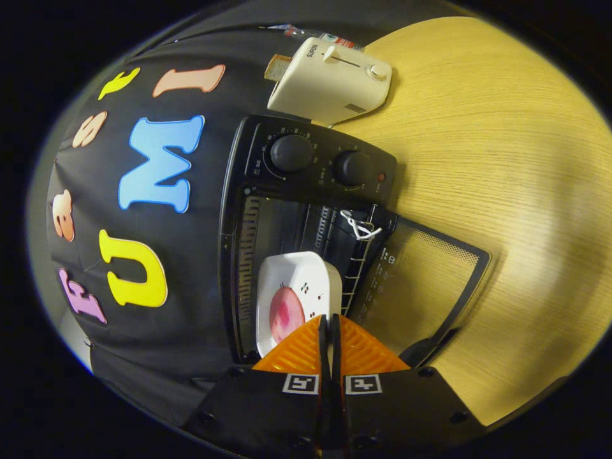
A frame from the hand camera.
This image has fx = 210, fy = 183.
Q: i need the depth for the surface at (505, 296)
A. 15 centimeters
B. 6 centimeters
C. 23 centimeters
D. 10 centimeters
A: D
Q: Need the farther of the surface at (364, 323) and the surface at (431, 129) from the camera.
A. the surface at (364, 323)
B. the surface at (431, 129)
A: A
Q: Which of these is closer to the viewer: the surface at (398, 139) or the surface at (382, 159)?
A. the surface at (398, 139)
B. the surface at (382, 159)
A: B
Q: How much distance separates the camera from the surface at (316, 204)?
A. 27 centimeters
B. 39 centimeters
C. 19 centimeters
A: C
